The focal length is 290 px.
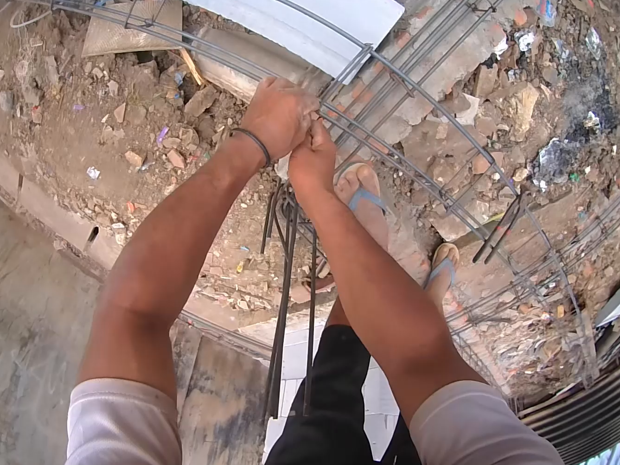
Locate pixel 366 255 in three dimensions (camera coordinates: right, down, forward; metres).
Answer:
(0.068, 0.027, 0.335)

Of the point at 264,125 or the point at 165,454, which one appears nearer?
the point at 165,454

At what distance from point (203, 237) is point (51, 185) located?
3.900ft

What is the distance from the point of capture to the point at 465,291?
1131mm

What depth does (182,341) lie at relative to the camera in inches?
79.05

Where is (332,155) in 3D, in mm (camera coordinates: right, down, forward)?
(34, -110, 401)

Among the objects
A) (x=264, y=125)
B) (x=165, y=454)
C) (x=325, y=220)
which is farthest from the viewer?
(x=325, y=220)

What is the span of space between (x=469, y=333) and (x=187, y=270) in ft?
5.39

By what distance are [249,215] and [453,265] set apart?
2.407 feet

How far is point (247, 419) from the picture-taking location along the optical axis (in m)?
2.30

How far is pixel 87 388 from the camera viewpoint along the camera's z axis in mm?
145

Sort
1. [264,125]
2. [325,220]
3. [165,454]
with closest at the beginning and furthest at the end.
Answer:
[165,454], [264,125], [325,220]

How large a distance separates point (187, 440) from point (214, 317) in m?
1.14

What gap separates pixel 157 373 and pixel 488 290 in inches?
53.24

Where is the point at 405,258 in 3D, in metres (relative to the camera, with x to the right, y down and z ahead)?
(0.309, 0.083, 0.884)

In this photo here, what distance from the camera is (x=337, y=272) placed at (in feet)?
1.18

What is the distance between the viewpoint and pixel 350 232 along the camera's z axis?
34.9 cm

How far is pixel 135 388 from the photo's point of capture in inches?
6.31

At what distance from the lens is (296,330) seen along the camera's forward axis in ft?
4.86

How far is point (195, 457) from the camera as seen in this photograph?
63.99 inches

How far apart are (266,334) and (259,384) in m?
1.37

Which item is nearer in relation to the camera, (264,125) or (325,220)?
(264,125)
